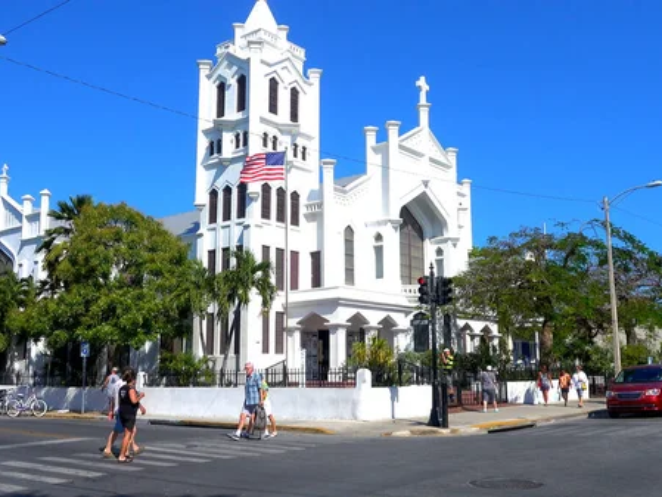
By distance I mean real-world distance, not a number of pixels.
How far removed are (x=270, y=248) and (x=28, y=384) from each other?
12919mm

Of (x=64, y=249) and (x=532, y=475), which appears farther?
(x=64, y=249)

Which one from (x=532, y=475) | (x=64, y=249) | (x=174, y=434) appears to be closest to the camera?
(x=532, y=475)

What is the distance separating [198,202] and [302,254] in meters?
6.56

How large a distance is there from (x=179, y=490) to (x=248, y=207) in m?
28.2

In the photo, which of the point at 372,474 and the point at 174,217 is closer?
the point at 372,474

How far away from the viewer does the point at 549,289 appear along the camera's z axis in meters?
32.4

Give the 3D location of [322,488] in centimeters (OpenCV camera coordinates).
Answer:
(-11, 315, 979)

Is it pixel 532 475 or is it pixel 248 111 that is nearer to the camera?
pixel 532 475

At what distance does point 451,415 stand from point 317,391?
14.8 ft

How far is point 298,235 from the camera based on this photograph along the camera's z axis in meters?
39.0

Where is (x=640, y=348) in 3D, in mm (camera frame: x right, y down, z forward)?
(17171, 5563, 40560)

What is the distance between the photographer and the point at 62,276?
3171 cm

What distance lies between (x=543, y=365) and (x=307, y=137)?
1812 centimetres

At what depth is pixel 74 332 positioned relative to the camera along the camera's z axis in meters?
30.3

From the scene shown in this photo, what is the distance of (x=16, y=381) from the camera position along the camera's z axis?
122 feet

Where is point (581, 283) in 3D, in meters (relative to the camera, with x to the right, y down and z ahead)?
(11.64, 1.64, 34.09)

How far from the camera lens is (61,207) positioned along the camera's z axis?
34565mm

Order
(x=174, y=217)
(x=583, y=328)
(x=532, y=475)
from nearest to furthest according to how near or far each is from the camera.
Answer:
(x=532, y=475) → (x=583, y=328) → (x=174, y=217)

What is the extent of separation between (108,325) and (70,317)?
237 centimetres

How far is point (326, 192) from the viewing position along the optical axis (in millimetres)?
38283

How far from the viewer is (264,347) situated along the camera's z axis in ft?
118

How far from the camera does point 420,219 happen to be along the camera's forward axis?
43.9 metres
